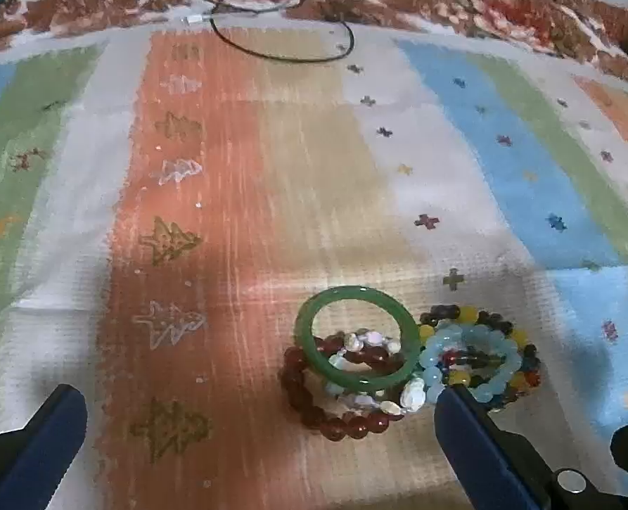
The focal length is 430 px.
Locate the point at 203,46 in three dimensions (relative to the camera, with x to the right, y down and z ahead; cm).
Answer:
(-12.3, -24.8, 45.6)

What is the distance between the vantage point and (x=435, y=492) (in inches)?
8.16

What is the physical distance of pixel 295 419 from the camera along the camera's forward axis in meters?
0.223

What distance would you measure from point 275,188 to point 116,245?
12.6 cm

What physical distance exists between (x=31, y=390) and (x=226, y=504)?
12.7 cm

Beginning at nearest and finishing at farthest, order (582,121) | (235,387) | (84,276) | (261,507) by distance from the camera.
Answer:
(261,507) < (235,387) < (84,276) < (582,121)

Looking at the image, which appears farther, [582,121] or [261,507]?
[582,121]

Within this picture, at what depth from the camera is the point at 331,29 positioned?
0.529 m

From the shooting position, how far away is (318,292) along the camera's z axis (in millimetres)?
275

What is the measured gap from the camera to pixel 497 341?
267 mm

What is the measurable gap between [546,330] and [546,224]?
0.381ft

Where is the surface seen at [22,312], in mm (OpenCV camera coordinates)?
(-184, 36, 227)

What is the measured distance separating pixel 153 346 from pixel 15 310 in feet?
0.328

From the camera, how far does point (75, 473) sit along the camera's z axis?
17.7 cm

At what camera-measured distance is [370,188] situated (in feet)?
1.118

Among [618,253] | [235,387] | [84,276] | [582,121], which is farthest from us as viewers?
[582,121]

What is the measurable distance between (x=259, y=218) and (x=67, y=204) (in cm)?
14.8

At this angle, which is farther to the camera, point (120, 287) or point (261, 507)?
point (120, 287)

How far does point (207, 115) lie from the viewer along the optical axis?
14.70 inches

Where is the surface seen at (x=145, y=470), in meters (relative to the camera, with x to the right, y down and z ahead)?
(-0.082, 0.109, 0.187)

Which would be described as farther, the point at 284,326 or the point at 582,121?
the point at 582,121

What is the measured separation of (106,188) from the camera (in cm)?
30.4

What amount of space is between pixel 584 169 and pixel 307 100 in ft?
1.066
